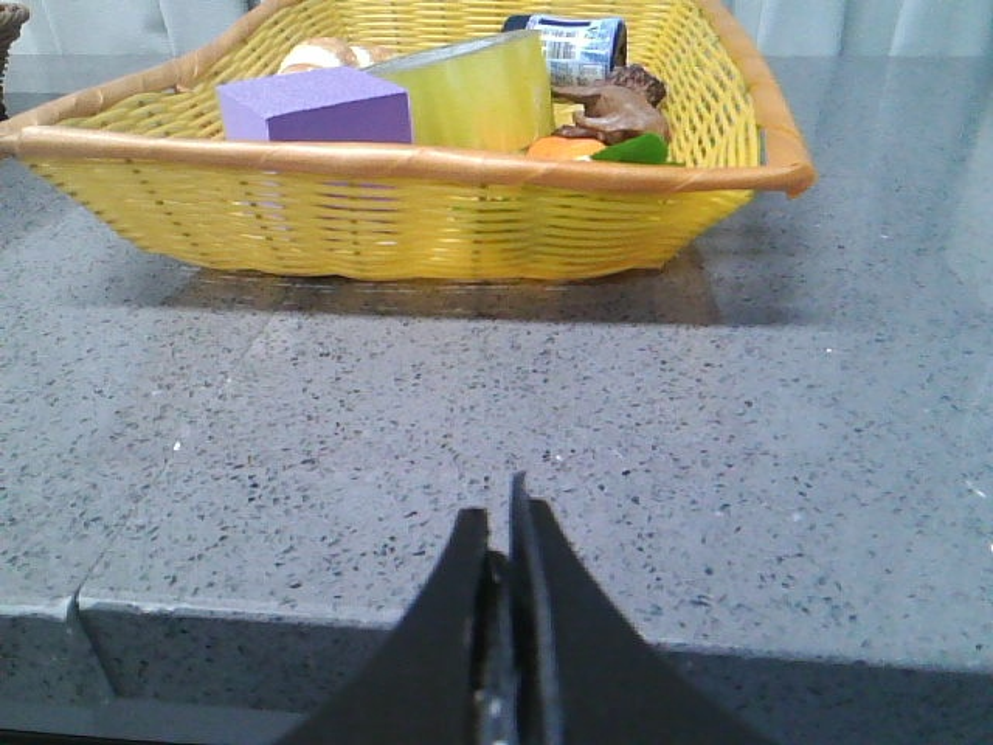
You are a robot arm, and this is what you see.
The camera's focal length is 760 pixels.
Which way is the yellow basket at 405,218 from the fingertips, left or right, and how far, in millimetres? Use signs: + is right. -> -36
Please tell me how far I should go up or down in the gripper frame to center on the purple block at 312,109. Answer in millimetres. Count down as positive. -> -56
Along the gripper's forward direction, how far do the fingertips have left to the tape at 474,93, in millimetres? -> 287
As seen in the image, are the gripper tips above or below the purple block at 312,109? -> below
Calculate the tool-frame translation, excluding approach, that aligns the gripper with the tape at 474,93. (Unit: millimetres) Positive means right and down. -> [-14, -59]
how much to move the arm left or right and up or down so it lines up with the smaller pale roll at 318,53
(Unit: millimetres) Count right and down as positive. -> [-105, -78]
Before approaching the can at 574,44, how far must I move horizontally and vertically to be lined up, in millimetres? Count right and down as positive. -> [+47, -84]
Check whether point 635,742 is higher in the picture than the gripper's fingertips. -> no
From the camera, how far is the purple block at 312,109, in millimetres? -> 293
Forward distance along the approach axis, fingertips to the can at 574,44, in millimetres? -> 433
